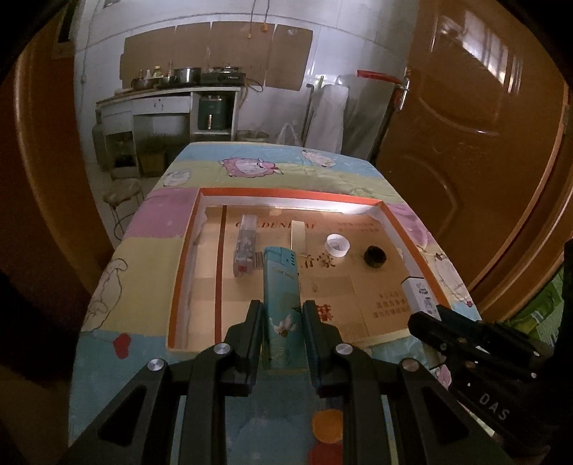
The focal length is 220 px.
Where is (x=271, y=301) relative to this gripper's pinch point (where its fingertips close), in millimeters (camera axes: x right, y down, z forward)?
(-7, -6, -9)

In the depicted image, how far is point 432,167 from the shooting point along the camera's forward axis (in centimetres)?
64.9

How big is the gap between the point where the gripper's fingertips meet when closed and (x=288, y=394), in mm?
89

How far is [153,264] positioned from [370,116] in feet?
5.031

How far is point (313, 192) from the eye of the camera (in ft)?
1.066

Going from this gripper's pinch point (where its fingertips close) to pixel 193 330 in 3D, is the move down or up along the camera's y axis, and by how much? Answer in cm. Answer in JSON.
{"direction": "down", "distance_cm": 3.9}

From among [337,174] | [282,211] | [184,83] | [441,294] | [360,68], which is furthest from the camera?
[360,68]

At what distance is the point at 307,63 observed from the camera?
56.63 inches

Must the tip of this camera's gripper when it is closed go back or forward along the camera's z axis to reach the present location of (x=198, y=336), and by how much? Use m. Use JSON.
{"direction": "forward", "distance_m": 0.047}

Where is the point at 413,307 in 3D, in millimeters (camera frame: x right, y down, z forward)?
(102, 45, 147)

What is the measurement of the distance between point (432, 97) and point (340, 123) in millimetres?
742

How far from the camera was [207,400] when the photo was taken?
0.169 ft

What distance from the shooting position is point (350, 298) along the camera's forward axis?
0.764 feet

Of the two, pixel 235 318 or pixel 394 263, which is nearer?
pixel 235 318

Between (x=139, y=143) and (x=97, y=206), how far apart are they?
24.34 inches

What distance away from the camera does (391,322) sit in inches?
8.58

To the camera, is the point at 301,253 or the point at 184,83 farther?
the point at 184,83

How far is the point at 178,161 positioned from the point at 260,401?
0.480m

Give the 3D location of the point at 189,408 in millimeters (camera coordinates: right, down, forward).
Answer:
(-28, 47, 47)

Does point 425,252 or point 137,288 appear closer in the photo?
point 137,288

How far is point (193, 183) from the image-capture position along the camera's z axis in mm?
356

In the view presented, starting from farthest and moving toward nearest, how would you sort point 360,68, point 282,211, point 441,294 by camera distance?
point 360,68 > point 282,211 > point 441,294

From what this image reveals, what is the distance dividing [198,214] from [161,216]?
60 millimetres

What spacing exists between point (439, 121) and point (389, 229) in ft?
2.169

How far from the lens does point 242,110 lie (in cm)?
165.0

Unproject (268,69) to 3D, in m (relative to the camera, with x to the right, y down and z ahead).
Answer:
(-0.136, -1.589, 1.454)

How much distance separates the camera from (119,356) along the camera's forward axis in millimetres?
140
